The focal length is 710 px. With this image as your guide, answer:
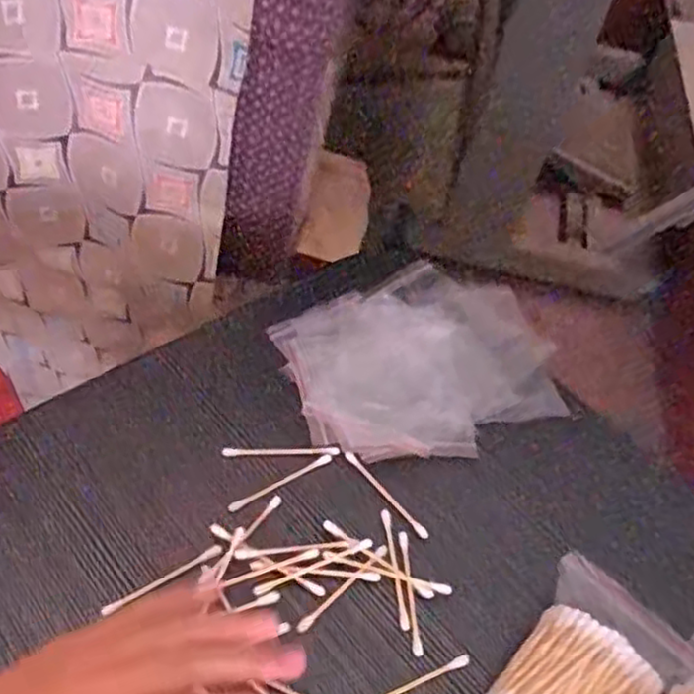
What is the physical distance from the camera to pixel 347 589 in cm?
36.6

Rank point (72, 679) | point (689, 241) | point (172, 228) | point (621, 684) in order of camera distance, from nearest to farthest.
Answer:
point (72, 679)
point (621, 684)
point (172, 228)
point (689, 241)

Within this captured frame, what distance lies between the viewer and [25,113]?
0.523 meters

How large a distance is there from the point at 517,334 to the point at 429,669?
0.240 meters

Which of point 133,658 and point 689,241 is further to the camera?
point 689,241

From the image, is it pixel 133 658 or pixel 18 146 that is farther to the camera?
pixel 18 146

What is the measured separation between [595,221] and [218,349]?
1224 millimetres

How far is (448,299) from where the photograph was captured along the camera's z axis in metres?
0.528

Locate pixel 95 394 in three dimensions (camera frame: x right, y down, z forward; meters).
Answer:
(-0.157, 0.030, 0.429)

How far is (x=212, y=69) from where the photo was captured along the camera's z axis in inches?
20.19

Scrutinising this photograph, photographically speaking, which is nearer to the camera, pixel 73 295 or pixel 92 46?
pixel 92 46

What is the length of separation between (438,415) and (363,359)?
0.063m

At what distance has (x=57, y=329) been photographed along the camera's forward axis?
2.408 ft

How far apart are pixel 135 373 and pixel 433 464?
0.196 meters

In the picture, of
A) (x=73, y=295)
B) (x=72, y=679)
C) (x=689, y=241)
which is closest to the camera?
(x=72, y=679)

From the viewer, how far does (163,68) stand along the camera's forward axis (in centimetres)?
51.8

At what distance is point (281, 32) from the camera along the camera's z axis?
50.5 centimetres

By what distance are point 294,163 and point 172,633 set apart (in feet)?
1.348

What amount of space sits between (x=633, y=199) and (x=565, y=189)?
149mm

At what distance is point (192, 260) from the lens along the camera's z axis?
2.086 ft

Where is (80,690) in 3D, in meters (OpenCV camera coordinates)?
(-0.101, 0.130, 0.245)

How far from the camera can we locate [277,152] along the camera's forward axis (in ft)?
1.883

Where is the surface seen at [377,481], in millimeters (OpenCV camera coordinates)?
(17, 81, 417)
